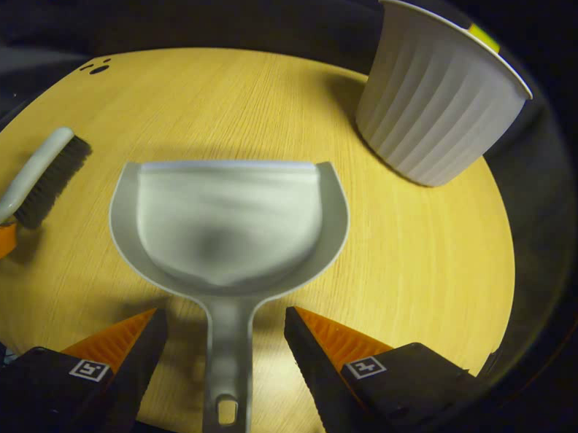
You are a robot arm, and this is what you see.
Work out which of the spot at (406, 143) and the spot at (124, 342) is closer to the camera.
Answer: The spot at (124, 342)
Measured from the camera, is the spot at (58, 146) farther than the spot at (117, 123)?
Answer: No
camera to the spot at (174, 179) distance pls
Answer: Around 7.7 in
the camera and the spot at (41, 119) more than 5 in apart?
Answer: Yes
Say how far the spot at (406, 143) is from the spot at (411, 130).
Answer: Around 0.9 in
